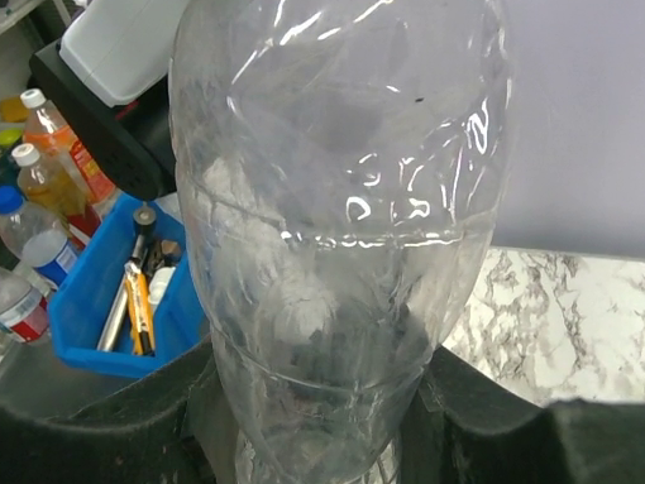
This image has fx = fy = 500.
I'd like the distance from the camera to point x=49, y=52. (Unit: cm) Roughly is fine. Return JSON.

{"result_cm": 34}

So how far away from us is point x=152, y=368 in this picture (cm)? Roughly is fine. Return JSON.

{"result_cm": 59}

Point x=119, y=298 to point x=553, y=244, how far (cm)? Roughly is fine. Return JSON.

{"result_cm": 64}

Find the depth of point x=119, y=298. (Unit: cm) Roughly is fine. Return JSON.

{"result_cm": 70}

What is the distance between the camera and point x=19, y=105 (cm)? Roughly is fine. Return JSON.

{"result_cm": 246}

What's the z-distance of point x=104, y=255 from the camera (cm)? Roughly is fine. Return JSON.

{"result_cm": 69}

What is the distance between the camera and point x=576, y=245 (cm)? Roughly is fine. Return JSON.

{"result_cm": 73}

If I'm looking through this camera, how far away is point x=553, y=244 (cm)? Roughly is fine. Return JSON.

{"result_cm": 73}

